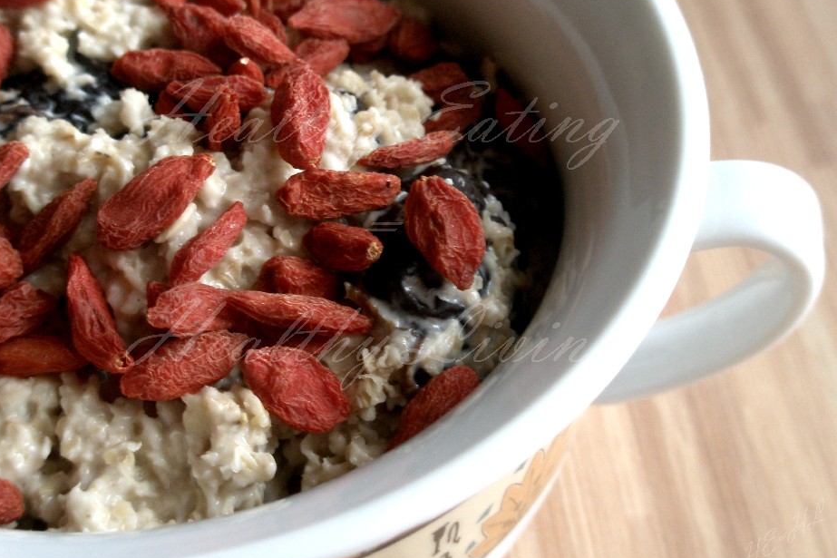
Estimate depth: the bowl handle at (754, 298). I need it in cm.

16.8 centimeters

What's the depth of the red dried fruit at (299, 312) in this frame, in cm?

15.9 centimeters

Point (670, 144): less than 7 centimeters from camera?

no

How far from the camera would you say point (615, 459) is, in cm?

20.9 centimeters

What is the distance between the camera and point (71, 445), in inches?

6.2 inches

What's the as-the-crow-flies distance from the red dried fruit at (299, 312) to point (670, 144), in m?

0.048 meters

